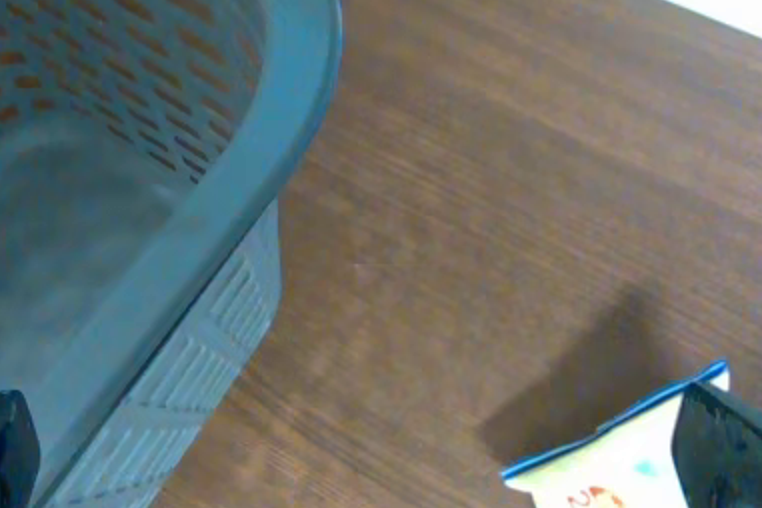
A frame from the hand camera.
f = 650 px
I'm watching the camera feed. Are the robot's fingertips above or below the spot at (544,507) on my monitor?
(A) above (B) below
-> A
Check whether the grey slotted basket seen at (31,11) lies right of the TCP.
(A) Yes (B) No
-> B
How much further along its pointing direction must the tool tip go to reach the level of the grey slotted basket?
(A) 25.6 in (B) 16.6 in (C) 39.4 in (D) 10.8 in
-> D
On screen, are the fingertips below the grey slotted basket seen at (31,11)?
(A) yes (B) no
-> A
